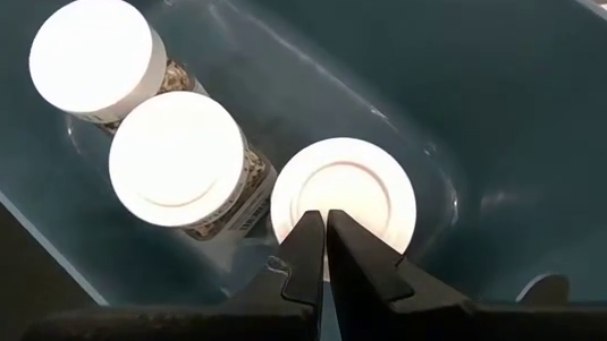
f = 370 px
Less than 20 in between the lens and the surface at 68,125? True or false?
true
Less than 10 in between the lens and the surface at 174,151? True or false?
true
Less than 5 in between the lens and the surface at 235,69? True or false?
false
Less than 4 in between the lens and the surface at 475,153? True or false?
false
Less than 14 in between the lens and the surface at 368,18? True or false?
true
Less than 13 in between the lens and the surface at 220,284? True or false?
true
